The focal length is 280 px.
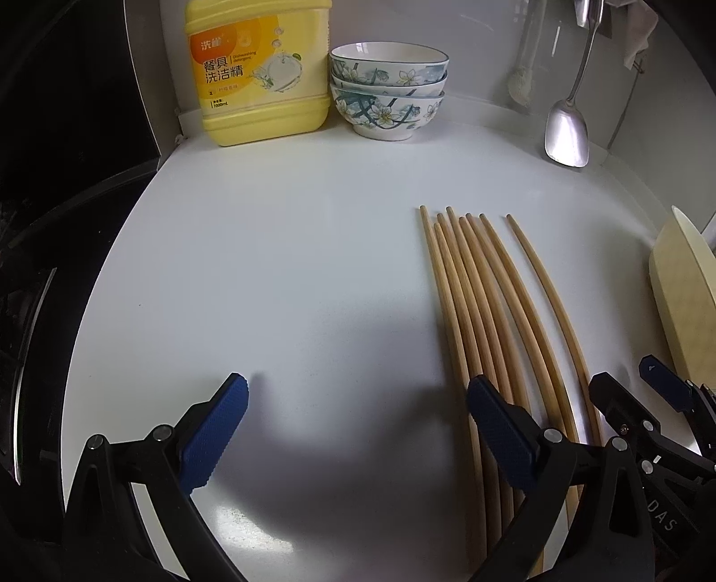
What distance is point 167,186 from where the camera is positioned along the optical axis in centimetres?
21.0

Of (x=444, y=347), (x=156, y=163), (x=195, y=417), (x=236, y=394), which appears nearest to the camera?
(x=195, y=417)

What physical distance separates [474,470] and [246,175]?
266mm

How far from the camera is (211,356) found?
0.410ft

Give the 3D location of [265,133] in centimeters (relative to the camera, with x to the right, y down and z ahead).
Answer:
(-9.7, -17.4, 23.9)

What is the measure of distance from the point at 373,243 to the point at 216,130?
0.217m

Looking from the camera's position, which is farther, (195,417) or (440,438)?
(440,438)

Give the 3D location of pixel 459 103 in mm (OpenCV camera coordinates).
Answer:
(139, -267, 286)

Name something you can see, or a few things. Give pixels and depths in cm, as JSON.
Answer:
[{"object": "white counter", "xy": [291, 269], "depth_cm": 15.6}, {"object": "yellow dish soap bottle", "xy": [260, 76], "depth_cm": 18.1}]

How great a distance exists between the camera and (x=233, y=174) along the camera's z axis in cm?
21.3

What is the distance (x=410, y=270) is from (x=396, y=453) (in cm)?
10.1

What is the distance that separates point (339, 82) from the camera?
196 mm

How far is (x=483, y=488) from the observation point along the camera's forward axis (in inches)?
3.67

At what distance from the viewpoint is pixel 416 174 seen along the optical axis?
217 millimetres

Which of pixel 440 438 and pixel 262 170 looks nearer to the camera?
pixel 440 438

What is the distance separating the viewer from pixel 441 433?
0.361ft

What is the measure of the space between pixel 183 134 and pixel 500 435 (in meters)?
0.439

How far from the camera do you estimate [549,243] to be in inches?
7.19
